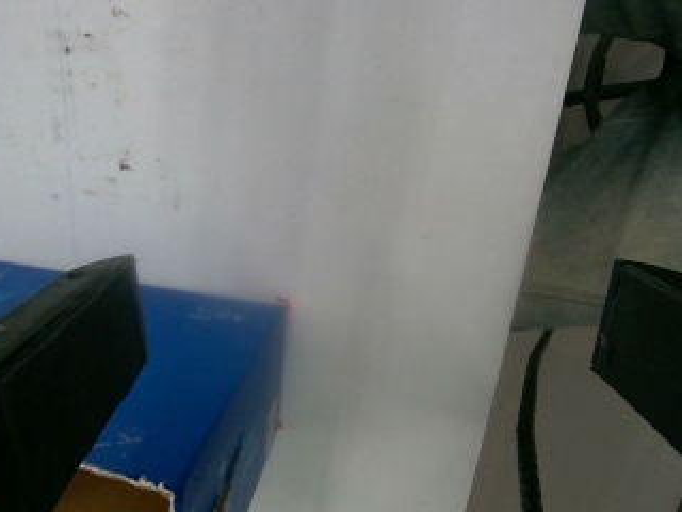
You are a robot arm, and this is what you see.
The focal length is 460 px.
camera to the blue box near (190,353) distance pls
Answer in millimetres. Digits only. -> 239
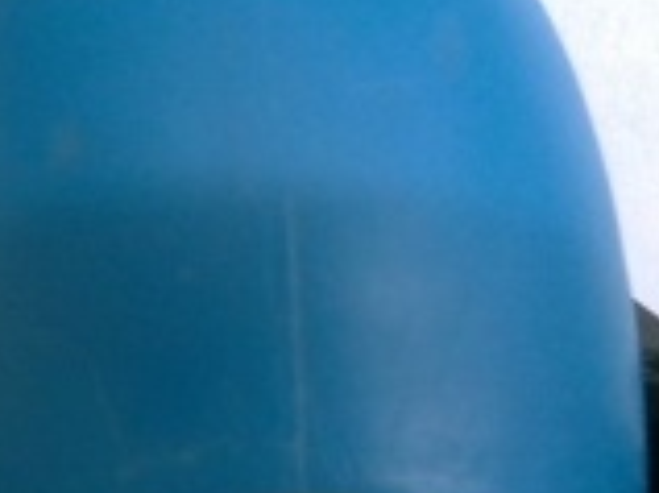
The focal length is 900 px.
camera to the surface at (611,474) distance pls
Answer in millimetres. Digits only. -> 76
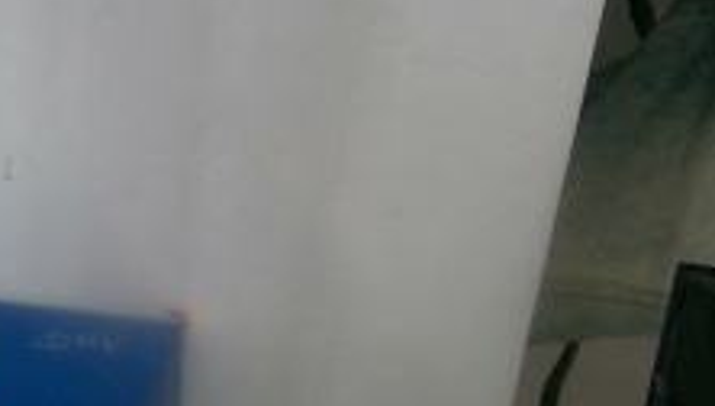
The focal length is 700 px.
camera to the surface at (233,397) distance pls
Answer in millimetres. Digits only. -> 301
